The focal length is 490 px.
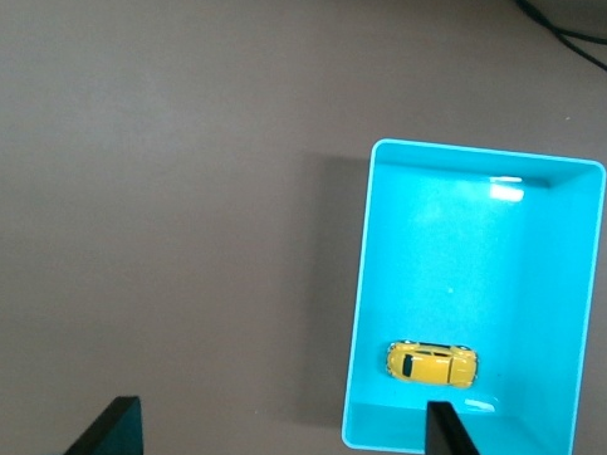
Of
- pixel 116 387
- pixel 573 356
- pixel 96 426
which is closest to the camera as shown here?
pixel 96 426

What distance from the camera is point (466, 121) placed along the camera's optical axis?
1.925ft

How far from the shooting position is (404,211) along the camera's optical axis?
58.5cm

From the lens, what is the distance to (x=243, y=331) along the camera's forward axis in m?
0.601

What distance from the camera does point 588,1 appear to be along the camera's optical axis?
0.580m

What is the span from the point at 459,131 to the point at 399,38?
0.134 meters

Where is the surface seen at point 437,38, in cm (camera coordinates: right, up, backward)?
(16.3, 23.0, -58.6)

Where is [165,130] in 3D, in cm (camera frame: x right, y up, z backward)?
(-16.8, 11.8, -59.9)

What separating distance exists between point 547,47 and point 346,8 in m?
0.250

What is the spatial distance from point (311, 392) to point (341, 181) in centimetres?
26.3

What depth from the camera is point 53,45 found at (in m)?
0.602

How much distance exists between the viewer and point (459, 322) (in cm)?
58.5

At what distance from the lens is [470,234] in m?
0.583

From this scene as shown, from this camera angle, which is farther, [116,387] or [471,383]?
[116,387]

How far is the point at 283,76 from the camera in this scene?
0.593m

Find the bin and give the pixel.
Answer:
[361,308]

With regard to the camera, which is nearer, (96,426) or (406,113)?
(96,426)

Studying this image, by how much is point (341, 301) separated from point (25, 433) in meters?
0.429
